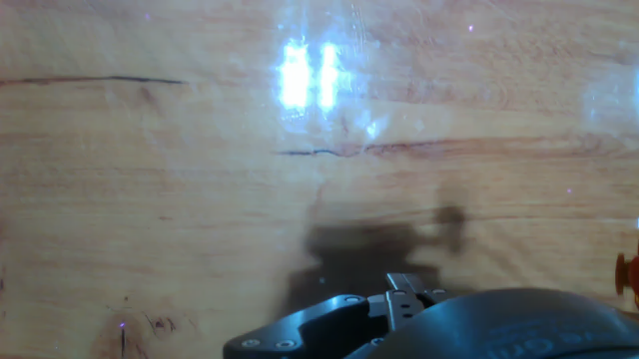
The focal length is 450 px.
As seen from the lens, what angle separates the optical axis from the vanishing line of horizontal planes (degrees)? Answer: 85
